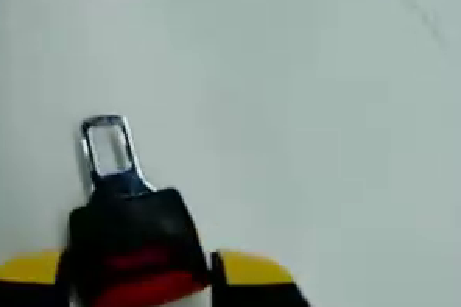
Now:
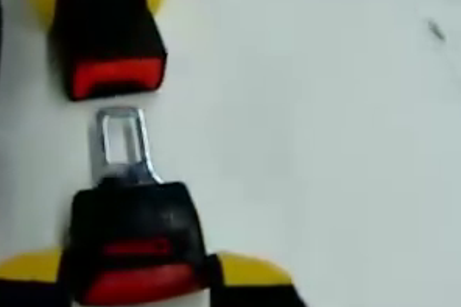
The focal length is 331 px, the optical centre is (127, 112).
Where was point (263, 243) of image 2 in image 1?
[159, 3]
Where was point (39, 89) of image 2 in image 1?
out of view
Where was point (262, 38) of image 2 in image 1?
out of view
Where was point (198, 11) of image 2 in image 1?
out of view
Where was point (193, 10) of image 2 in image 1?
out of view
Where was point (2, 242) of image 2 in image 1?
out of view
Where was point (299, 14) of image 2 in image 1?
out of view
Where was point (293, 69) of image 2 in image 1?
out of view
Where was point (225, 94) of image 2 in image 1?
out of view
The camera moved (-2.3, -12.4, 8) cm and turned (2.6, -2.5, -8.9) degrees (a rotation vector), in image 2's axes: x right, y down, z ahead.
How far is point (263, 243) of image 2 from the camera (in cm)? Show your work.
Same point in image 1: (159, 3)
Lens distortion: too large to triangulate
Depth ≈ 14.2 cm
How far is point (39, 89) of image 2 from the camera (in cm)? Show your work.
Same point in image 1: out of view, so can't triangulate
Depth ≈ 17.2 cm
